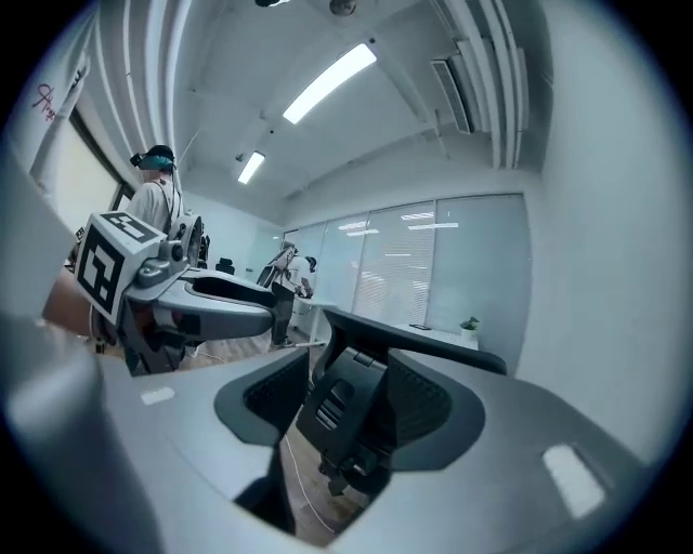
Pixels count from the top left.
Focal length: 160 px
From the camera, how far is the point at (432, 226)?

2046 mm

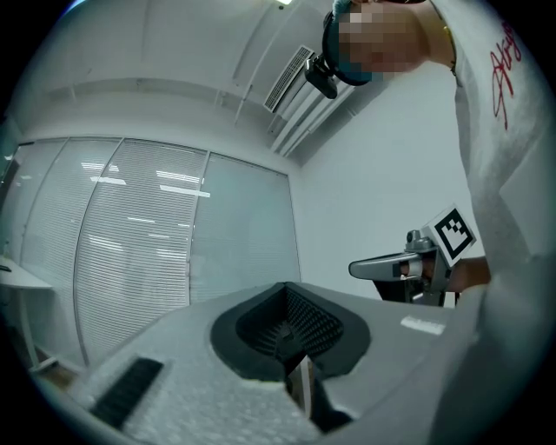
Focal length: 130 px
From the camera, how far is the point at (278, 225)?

1566 mm

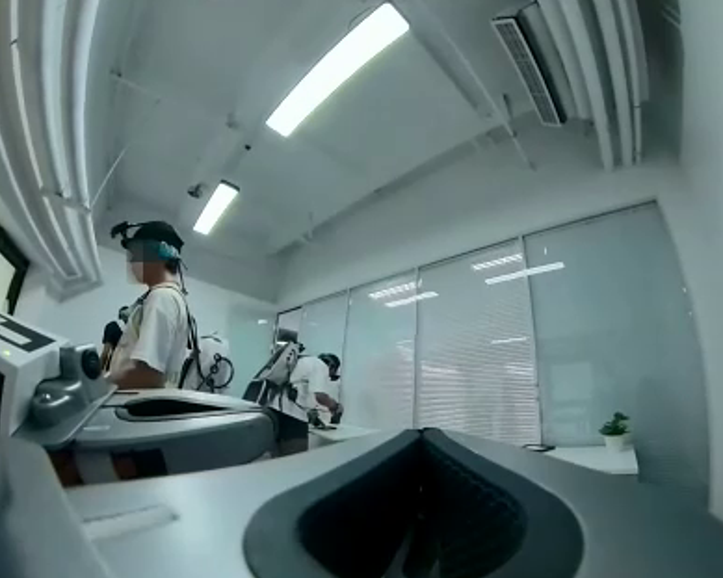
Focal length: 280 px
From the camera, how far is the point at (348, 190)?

3720 mm

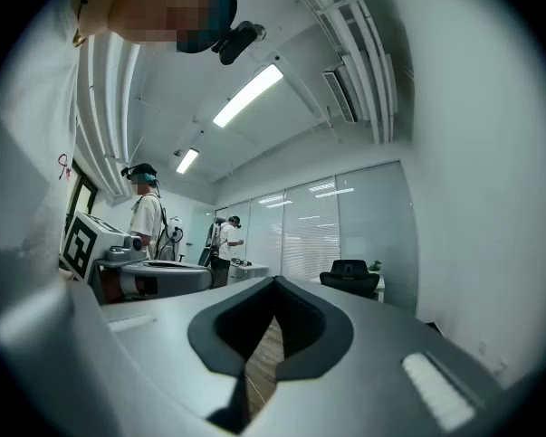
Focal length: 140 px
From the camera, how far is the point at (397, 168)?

1614 mm

